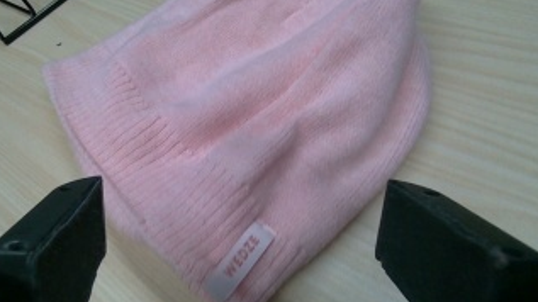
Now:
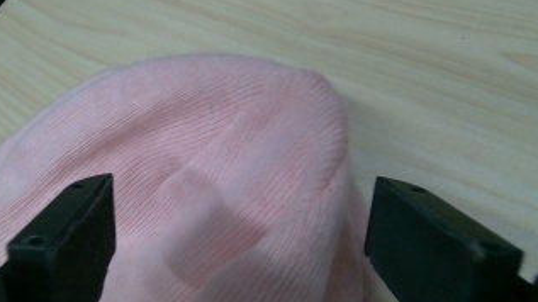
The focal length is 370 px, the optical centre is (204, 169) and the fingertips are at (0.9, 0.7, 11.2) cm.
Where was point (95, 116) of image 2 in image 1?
out of view
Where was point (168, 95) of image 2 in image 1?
out of view
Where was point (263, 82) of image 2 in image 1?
out of view
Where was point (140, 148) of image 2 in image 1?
out of view
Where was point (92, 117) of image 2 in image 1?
out of view
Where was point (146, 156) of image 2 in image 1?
[280, 0]
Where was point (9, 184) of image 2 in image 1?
[179, 13]
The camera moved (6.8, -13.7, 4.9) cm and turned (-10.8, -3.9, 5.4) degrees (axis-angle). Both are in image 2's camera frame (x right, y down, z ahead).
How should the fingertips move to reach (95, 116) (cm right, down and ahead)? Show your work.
Same point in image 1: out of view, so can't triangulate
Estimated depth ≈ 13.9 cm
Right of the camera = (x - centre x) × depth / focal length = (95 - 204) × 13.9 / 370 = -4.1 cm
Down from the camera = (y - centre y) × depth / focal length = (116 - 169) × 13.9 / 370 = -2.0 cm
From the fingertips = (right, down, depth) - fingertips = (-4.1, -2.0, 13.9) - (0.9, 0.7, 11.2) = (-5.0, -2.7, 2.7) cm
Would closing now pinch that exact spot? no
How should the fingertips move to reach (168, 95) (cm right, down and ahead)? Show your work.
Same point in image 1: out of view, so can't triangulate
Estimated depth ≈ 13.4 cm
Right of the camera = (x - centre x) × depth / focal length = (168 - 204) × 13.4 / 370 = -1.3 cm
Down from the camera = (y - centre y) × depth / focal length = (95 - 169) × 13.4 / 370 = -2.7 cm
From the fingertips = (right, down, depth) - fingertips = (-1.3, -2.7, 13.4) - (0.9, 0.7, 11.2) = (-2.2, -3.4, 2.2) cm
Would closing now pinch that exact spot? no
